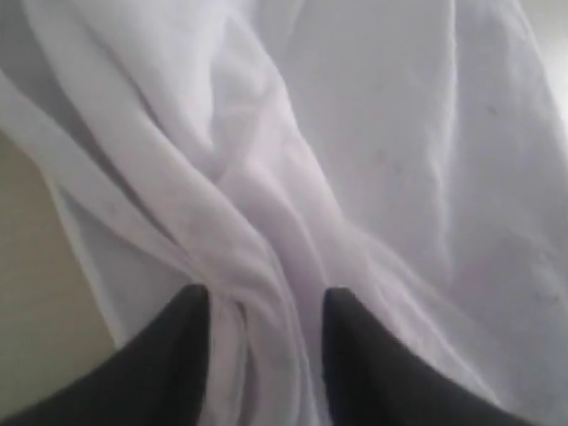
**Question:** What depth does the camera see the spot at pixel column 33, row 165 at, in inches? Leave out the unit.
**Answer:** 6.4

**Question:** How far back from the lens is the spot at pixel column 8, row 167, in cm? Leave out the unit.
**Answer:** 15.8

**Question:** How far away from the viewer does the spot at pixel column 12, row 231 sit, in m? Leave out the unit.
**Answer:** 0.155

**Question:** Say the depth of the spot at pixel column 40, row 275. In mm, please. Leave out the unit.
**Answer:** 156

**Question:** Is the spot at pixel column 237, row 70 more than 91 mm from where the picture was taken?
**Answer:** Yes

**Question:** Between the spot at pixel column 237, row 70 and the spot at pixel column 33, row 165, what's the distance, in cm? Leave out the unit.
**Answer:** 7.6

